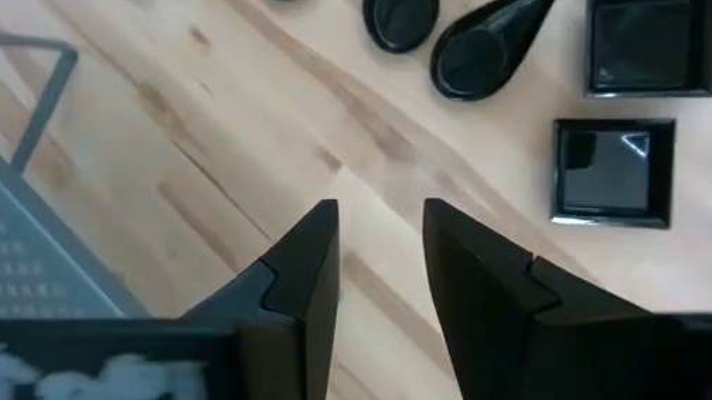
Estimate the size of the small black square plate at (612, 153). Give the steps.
Real span: about 6.0 cm
Edge pixels: (612, 225), (614, 121)
Apparent span = sqrt((614 - 612)^2 + (225 - 121)^2) = 104 px
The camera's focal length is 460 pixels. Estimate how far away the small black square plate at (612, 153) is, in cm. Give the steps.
Distance from the camera = focal length * real span / apparent span = 460 * 6.0 / 104 = 26.5 cm
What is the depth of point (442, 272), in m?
0.093
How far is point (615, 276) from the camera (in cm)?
27.7
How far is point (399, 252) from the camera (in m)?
0.322
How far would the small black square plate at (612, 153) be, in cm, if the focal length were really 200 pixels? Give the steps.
Distance from the camera = focal length * real span / apparent span = 200 * 6.0 / 104 = 11.5 cm
